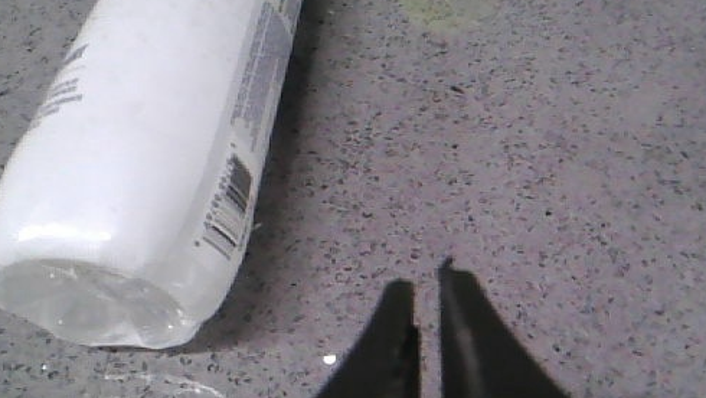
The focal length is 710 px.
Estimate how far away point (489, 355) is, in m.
0.087
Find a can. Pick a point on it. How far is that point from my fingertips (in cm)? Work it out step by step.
Where the fingertips would meet: at (435, 329), depth ~ 11.7 cm
Can: at (163, 107), depth ~ 21.5 cm
Ahead = object depth - fingertip depth = 21.5 - 11.7 = 9.8 cm
Right of the fingertips ~ -8.0 cm
Down from the fingertips ~ -4.0 cm
Total distance = sqrt(ahead**2 + right**2 + down**2) = sqrt(9.8**2 + (-8.0)**2 + (-4.0)**2) = 13.3 cm
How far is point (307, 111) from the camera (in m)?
0.312
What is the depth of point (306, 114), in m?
0.311
